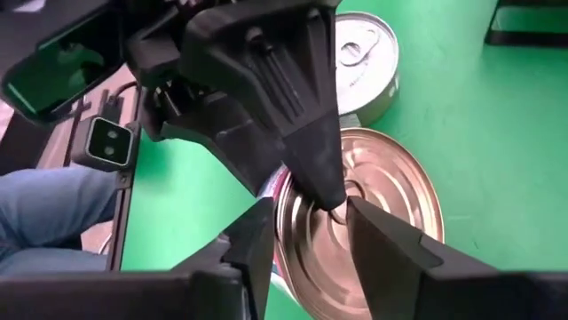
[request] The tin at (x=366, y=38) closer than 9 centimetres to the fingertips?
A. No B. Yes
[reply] A
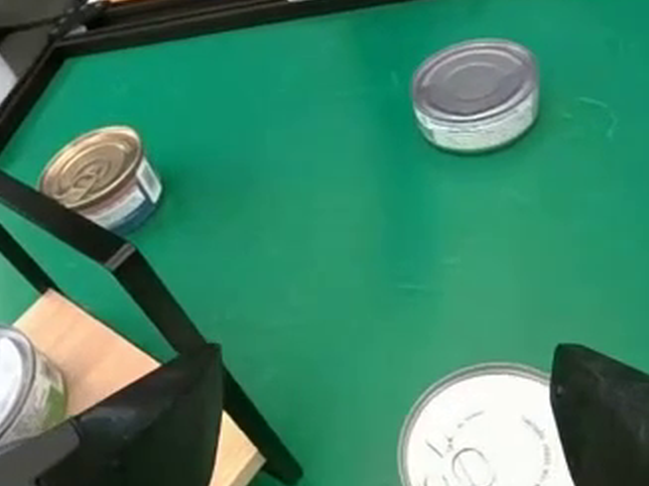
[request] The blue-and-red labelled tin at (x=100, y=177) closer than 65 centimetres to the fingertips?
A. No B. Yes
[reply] B
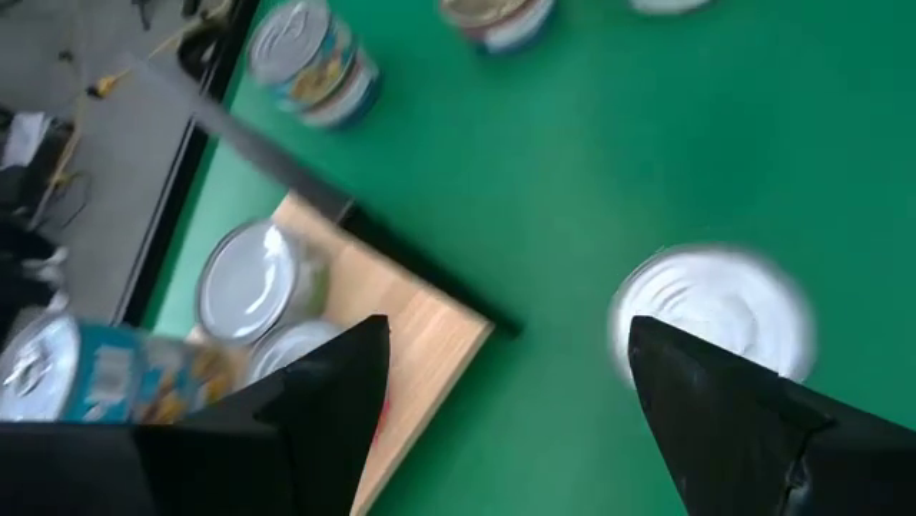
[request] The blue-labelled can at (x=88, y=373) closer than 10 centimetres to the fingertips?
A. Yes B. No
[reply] B
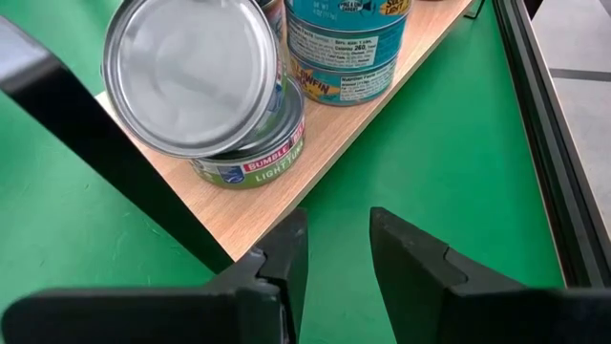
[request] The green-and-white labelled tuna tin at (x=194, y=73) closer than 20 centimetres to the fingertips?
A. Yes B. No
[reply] A
